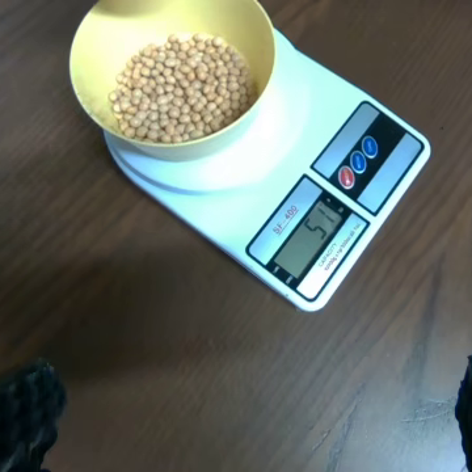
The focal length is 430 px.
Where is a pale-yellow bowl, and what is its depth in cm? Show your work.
Location: (125, 24)
Opposite edges: (71, 80), (269, 80)
Size in the image = 269 - 71 = 198 px
True size ≈ 11.4 cm
Distance from the camera = focal length * true size / size in the image = 430 * 11.4 / 198 = 24.8 cm
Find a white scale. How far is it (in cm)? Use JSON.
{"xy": [291, 207], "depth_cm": 28.0}
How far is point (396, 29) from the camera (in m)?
0.349
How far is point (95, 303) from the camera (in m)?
0.280
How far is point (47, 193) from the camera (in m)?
0.304
